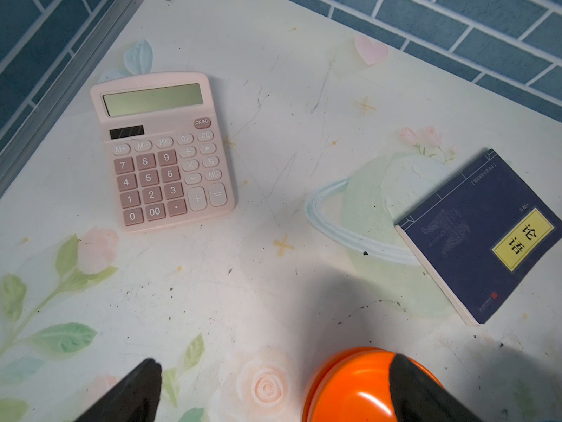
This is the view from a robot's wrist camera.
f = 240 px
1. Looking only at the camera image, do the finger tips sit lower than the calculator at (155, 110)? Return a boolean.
True.
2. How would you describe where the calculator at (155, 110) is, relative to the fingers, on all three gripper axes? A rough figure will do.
About 13 cm left, 7 cm up and 21 cm forward.
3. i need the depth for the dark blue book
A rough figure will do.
The depth is 28 cm.
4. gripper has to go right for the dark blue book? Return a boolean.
True
